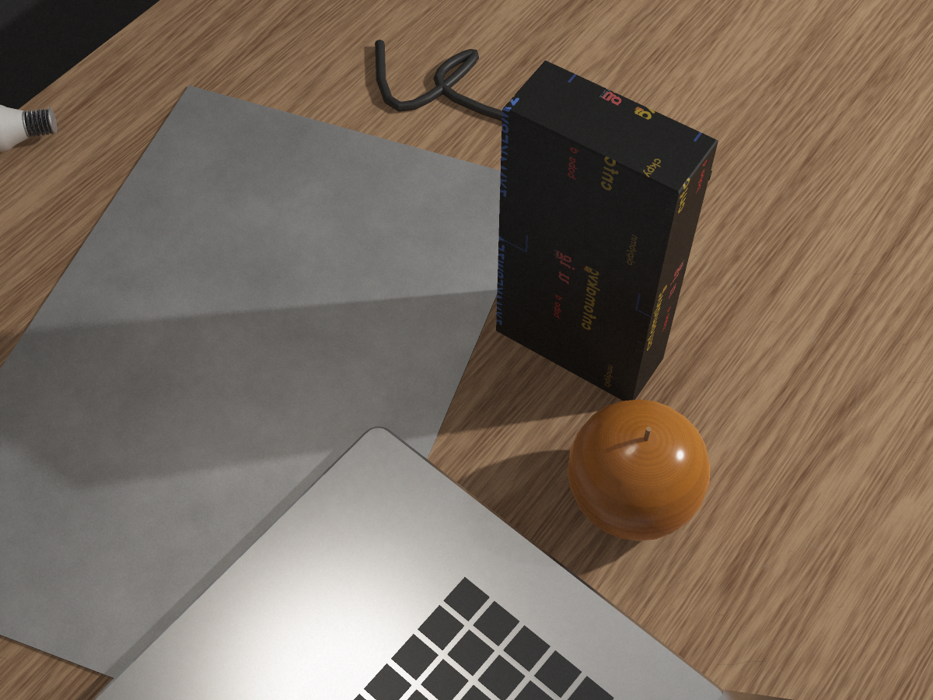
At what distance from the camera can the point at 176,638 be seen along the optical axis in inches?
22.76

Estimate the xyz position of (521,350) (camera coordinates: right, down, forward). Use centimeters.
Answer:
(3.1, 0.0, 68.0)

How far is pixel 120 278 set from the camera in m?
0.707

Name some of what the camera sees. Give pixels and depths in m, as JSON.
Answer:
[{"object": "bulb", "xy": [24, 125], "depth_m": 0.746}]

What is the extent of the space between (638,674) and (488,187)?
1.037ft

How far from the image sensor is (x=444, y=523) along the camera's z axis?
60.9cm

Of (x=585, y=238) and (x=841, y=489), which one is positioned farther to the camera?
(x=841, y=489)

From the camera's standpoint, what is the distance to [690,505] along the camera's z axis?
58.1 cm

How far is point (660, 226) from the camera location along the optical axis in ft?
1.738

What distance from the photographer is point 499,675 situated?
56.7 cm

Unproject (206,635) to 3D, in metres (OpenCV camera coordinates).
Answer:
(-0.126, 0.138, 0.579)

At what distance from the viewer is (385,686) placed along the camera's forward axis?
0.564 metres

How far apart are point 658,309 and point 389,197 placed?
0.714 feet

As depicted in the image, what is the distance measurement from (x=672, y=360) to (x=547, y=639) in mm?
183

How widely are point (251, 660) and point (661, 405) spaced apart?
0.769 feet

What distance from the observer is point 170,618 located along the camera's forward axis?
1.954 feet

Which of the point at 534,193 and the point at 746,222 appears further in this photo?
the point at 746,222

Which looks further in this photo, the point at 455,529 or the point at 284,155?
the point at 284,155
